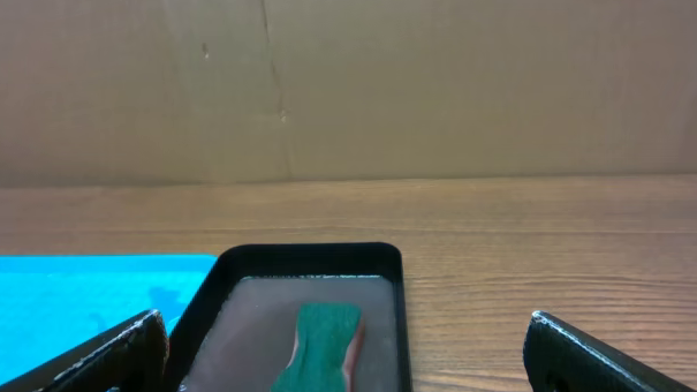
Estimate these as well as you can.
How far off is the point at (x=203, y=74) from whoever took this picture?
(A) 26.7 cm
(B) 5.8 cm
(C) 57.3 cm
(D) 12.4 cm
C
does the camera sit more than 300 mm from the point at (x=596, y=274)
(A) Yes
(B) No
A
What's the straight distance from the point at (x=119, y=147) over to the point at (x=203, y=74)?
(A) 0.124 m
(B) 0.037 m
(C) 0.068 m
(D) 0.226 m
D
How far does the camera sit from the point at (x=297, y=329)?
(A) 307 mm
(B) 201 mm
A
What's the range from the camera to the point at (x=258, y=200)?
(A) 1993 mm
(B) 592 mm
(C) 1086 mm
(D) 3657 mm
B
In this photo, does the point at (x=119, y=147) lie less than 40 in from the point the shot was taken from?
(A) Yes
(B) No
A
